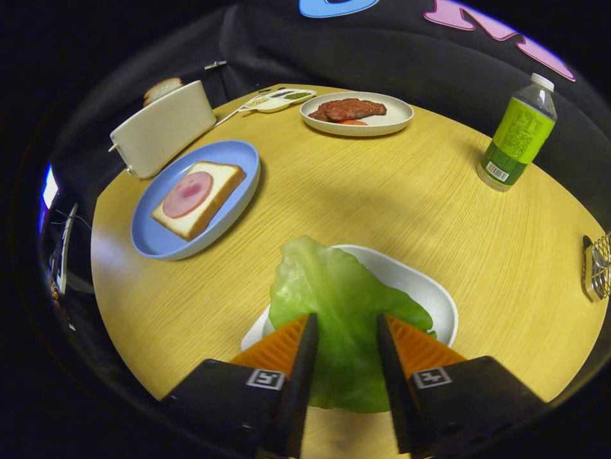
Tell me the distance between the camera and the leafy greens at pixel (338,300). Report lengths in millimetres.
134

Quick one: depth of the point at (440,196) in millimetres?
207

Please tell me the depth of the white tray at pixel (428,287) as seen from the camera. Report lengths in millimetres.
145

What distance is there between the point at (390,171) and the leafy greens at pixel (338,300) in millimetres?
195

